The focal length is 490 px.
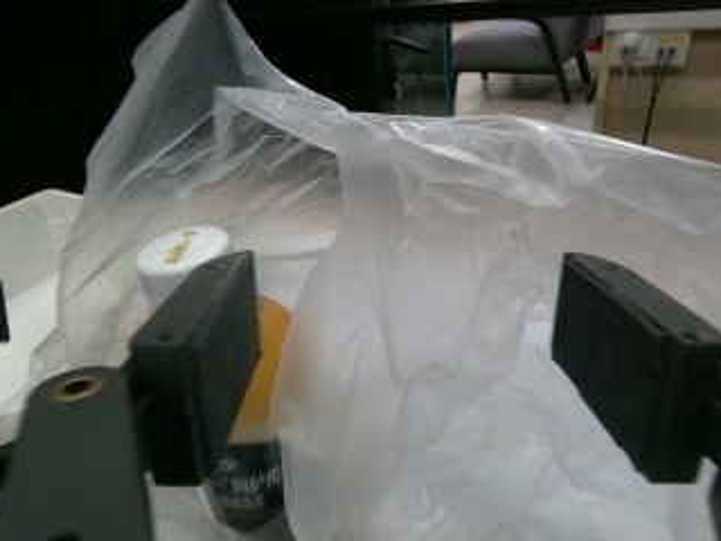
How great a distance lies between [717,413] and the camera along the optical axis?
0.067m

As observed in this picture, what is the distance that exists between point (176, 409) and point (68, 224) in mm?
484

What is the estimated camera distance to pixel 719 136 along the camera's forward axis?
3.858 feet

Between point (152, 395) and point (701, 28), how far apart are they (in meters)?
1.453

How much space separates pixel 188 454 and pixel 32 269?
0.493m

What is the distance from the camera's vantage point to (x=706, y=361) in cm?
6.6

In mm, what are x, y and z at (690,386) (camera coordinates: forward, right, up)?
(68, 47, -17)

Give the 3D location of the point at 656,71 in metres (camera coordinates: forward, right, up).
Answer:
(1.201, 0.751, 0.505)

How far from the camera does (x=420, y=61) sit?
1711mm

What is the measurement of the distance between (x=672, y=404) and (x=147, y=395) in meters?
0.076

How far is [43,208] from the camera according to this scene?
0.473 meters

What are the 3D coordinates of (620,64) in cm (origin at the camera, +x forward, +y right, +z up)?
(124.4, 68.0, 53.9)

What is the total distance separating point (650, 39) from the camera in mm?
1182

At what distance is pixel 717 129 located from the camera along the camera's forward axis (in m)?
1.172

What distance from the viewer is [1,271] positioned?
45.1 centimetres

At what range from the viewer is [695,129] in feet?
3.933
